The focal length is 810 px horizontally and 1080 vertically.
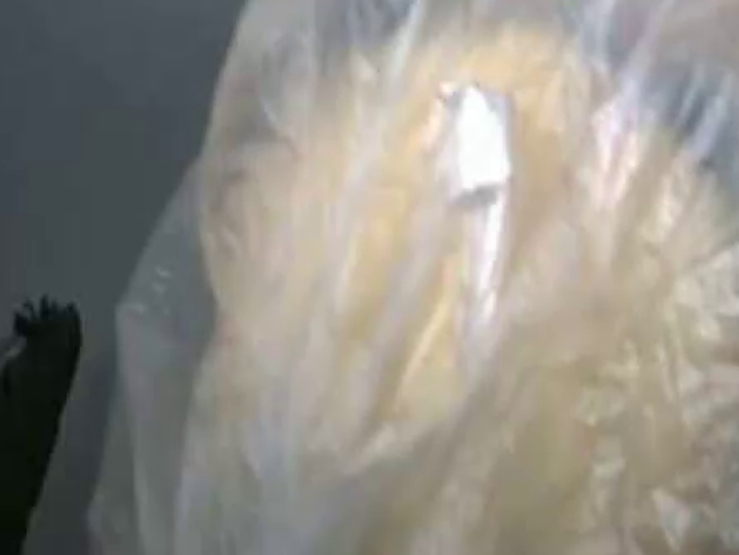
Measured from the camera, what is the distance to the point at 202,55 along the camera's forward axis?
168 mm

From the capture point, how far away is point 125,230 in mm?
146

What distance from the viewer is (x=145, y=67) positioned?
0.17m

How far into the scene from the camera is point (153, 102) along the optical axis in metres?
0.16
